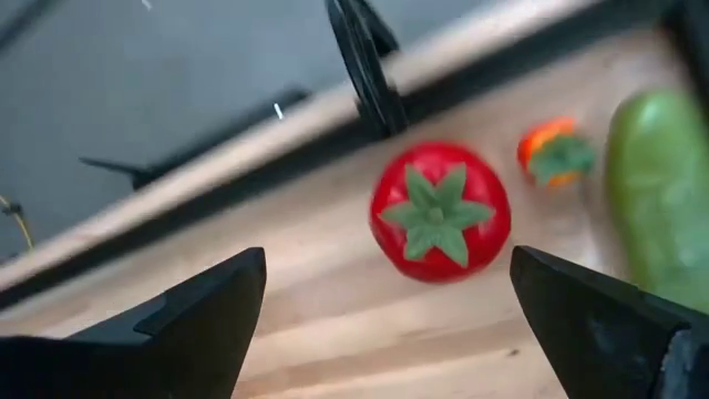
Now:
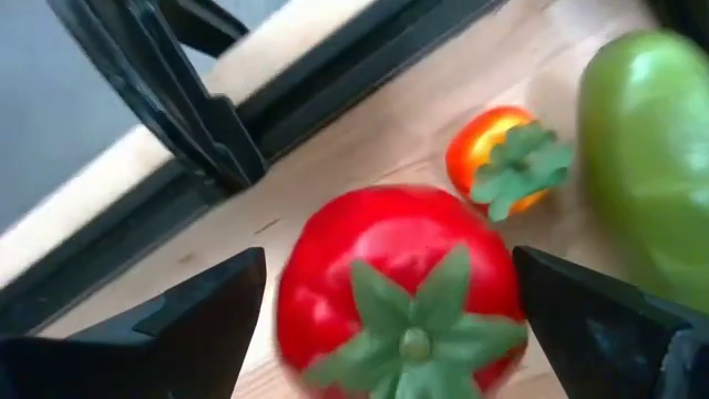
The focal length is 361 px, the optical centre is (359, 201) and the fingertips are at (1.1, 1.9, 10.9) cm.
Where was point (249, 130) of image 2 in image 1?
[403, 103]
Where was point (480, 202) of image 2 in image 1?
[532, 173]
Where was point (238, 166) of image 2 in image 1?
[392, 122]
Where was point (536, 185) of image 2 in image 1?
[569, 169]
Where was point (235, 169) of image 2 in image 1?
[391, 123]
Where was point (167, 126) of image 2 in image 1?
[365, 87]
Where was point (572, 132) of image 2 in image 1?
[602, 144]
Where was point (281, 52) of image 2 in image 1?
[427, 62]
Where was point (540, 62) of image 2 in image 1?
[595, 97]
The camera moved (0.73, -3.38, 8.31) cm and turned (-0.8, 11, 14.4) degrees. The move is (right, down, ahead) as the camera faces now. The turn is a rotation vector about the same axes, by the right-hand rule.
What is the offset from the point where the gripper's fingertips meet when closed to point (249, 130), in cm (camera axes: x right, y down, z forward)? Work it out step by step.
Same point in image 1: (403, 103)
Lens distortion: small
Corrected for the turn = (403, 103) rotated by (0.8, -11, -14.4) degrees = (308, 98)
Parallax in x = 308 - 249 = 59 px
Pixels from centre = 308 - 359 = -51 px
Depth = (focal length * move right - pixels from centre * move ahead) / parallax = (361 * 0.73 - (-51) * 8.31) / 59 = (263.53 - (-423.81)) / 59 = 687.34 / 59 = 11.6 cm
Right of the camera = (x - centre x) * depth / focal length = (249 - 359) * 11.6 / 361 = -3.5 cm
Down from the camera = (y - centre y) * depth / focal length = (130 - 201) * 11.6 / 361 = -2.3 cm
From the fingertips = (right, down, depth) - fingertips = (-3.5, -2.3, 11.6) - (1.1, 1.9, 10.9) = (-4.6, -4.2, 0.7) cm
Would closing now pinch that exact spot? no
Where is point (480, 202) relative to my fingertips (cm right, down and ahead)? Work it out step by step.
Same point in image 1: (532, 173)
Lens distortion: small
Corrected for the turn = (532, 173) rotated by (0.8, -11, -14.4) degrees = (442, 139)
Parallax in y = 139 - 202 = -63 px
Pixels from centre = 139 - 201 = -62 px
Depth = (focal length * move down - pixels from centre * move ahead) / parallax = (361 * (-3.38) - (-62) * 8.31) / (-63) = (-1220.18 - (-515.22)) / (-63) = -704.96 / (-63) = 11.2 cm
Right of the camera = (x - centre x) * depth / focal length = (480 - 359) * 11.2 / 361 = 3.8 cm
Down from the camera = (y - centre y) * depth / focal length = (202 - 201) * 11.2 / 361 = 0.0 cm
From the fingertips = (right, down, depth) - fingertips = (3.8, 0.0, 11.2) - (1.1, 1.9, 10.9) = (2.7, -1.9, 0.3) cm
Would closing now pinch that exact spot? maybe
